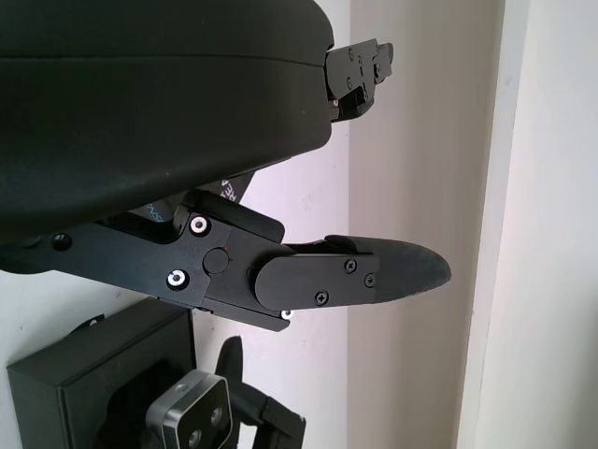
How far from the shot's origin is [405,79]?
450mm

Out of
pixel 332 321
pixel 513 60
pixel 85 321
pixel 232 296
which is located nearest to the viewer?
pixel 232 296

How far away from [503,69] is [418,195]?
0.560ft

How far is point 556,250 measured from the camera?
46.6cm

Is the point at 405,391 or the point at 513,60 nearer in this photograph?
the point at 513,60

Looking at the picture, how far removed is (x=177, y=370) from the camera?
0.200 meters

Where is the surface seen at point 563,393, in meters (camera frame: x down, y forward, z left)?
(0.243, 0.516, -0.376)

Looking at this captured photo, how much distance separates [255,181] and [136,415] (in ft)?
0.633

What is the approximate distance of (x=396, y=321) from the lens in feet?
1.751

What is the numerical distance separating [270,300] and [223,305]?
0.038 ft

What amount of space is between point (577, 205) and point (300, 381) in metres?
0.398

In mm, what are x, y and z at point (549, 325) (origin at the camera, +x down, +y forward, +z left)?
(141, 494, -342)

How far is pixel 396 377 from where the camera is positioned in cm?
55.6

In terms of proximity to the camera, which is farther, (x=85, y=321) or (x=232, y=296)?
(x=85, y=321)

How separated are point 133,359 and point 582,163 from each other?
51.0cm

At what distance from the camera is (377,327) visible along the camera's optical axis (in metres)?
0.547

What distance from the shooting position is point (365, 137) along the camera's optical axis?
484 millimetres

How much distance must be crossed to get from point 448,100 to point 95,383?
0.445 m

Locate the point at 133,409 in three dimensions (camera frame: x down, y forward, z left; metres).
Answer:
(0.087, 0.169, 0.077)

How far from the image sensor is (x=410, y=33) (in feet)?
1.433

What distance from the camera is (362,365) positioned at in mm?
572

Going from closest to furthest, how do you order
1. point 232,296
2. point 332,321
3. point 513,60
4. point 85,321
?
point 232,296, point 85,321, point 513,60, point 332,321
